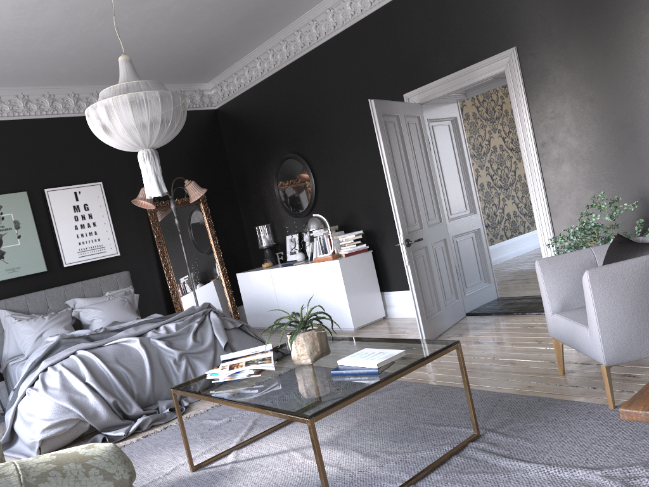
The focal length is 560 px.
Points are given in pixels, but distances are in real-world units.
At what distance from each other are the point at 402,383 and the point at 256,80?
5.39m

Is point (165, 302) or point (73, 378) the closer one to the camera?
point (73, 378)

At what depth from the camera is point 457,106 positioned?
6530mm

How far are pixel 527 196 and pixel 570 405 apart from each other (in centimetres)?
778

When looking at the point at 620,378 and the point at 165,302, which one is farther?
the point at 165,302

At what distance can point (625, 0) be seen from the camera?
14.4 feet

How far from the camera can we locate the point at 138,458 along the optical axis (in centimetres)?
402

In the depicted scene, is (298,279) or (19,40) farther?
(298,279)

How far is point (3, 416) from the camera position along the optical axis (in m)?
6.41

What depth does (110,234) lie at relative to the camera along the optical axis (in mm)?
7838

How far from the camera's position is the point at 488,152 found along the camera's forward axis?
32.1 feet

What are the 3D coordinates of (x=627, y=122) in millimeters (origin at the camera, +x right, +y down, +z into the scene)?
(2457, -1077, 4563)

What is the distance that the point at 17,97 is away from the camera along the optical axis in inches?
285

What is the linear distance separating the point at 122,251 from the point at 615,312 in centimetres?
665

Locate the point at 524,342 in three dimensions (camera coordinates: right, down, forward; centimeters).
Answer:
(168, 74, 473)

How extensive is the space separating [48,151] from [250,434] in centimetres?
539

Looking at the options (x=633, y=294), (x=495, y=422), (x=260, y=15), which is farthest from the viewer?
(x=260, y=15)

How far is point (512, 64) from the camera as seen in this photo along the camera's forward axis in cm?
516

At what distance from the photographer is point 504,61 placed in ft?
17.2

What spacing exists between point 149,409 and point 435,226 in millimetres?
3325

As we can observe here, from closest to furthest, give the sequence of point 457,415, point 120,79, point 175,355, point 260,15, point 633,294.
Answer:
point 633,294, point 457,415, point 120,79, point 175,355, point 260,15

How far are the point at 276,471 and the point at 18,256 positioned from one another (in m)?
5.36

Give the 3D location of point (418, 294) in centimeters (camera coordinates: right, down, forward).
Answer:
(90, 38, 537)
